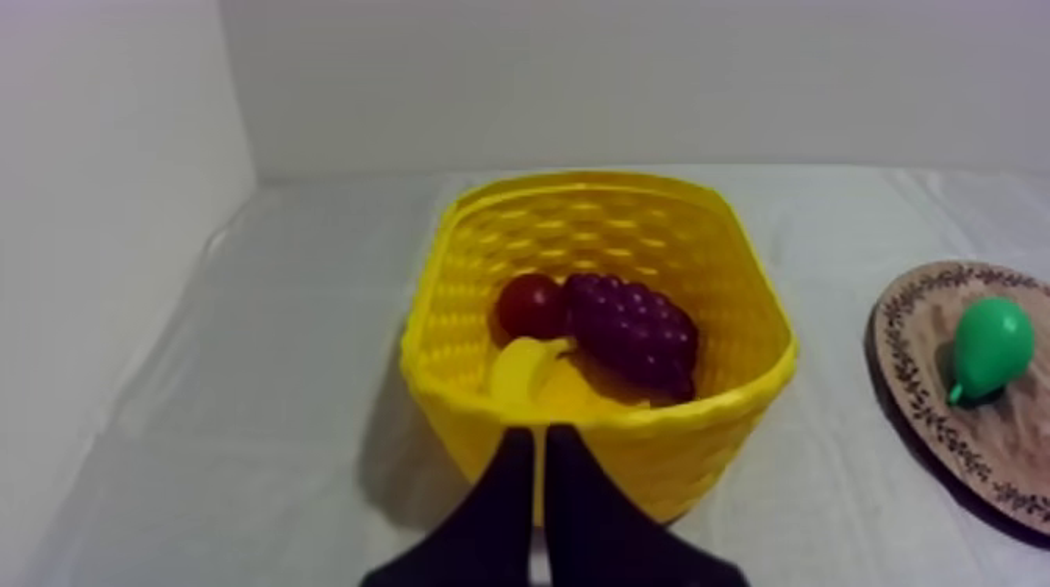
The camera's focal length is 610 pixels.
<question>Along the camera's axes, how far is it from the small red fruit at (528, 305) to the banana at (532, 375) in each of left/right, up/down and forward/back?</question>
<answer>Right 0.1 inches, then down 1.7 inches, then back 1.4 inches.</answer>
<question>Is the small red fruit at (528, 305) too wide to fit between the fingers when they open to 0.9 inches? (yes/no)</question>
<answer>Yes.</answer>
